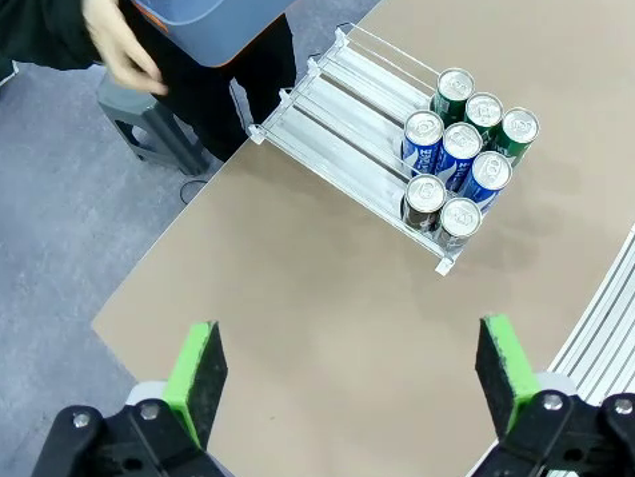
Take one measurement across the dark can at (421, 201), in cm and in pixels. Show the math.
Real span ~ 4.7 cm
Edges: (405, 195), (440, 208)
Span in pixels = sqrt((440 - 405)**2 + (208 - 195)**2) = 37 px
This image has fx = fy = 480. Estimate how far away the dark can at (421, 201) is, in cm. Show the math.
Depth = focal length * real span / span in pixels = 480 * 4.7 / 37 = 61.0 cm
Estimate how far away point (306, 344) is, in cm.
66.6
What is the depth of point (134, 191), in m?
1.714
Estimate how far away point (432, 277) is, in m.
0.690
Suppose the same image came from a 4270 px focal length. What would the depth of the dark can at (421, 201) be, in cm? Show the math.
Depth = focal length * real span / span in pixels = 4270 * 4.7 / 37 = 542.4 cm
